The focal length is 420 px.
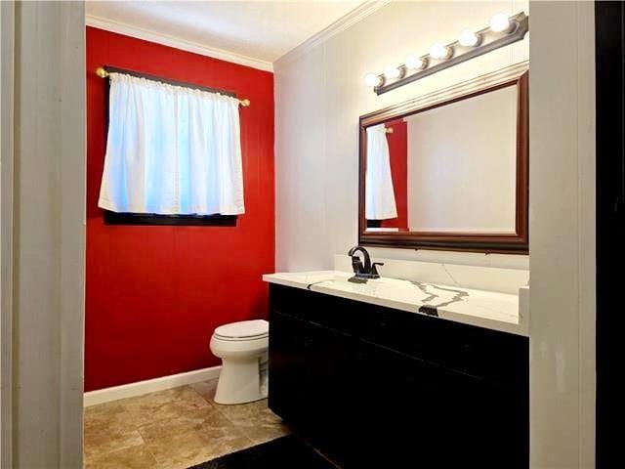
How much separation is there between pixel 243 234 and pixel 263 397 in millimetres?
1237

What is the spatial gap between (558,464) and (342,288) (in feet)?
4.19

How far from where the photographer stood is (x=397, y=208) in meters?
2.38

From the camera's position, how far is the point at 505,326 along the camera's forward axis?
124 cm

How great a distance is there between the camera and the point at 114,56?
9.11 feet

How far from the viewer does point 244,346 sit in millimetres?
2621

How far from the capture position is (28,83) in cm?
46

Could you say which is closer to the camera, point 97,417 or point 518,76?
point 518,76

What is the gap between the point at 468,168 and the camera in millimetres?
2006

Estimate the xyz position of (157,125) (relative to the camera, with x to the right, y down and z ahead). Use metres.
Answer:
(-1.07, -0.75, 2.87)

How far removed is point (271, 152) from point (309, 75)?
713mm

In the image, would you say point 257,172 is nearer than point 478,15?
No

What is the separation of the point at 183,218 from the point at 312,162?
1.03m

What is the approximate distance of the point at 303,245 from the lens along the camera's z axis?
3145mm

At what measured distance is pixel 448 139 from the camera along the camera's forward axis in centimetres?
210

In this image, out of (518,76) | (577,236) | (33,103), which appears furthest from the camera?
(518,76)

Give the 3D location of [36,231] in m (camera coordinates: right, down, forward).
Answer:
(-0.31, 0.00, 0.47)

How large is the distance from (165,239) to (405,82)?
192 cm

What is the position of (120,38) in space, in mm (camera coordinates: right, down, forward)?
(-1290, -1317, 2793)

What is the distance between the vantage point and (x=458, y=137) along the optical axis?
6.73 ft

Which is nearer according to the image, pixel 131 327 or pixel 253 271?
pixel 131 327

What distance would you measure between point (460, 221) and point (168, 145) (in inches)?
79.4

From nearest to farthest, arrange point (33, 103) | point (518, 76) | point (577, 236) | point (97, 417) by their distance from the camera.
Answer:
point (33, 103)
point (577, 236)
point (518, 76)
point (97, 417)
